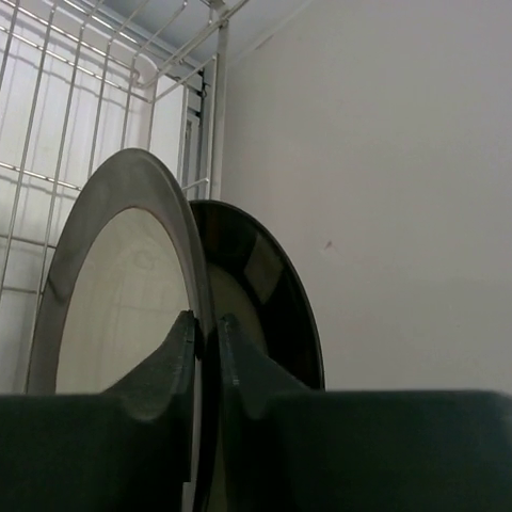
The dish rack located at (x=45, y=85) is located 0.32 m from the end effector's fingertips.
